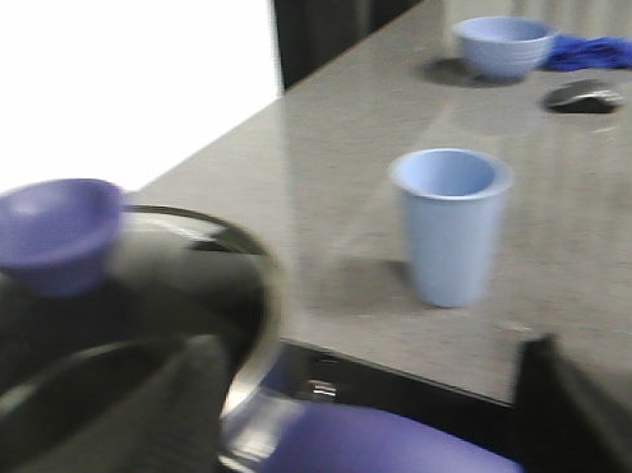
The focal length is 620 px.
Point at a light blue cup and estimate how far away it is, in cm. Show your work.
Pixel: (461, 245)
Opposite edges: (445, 148), (477, 299)
Size in pixels = √((477 - 445)² + (299 - 148)²) = 154 px
Actual size ≈ 12.2 cm
Distance from the camera = focal length × actual size / size in pixels = 620 × 12.2 / 154 = 49.1 cm
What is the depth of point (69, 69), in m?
0.56
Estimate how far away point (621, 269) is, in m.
0.53
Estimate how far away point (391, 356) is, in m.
0.44
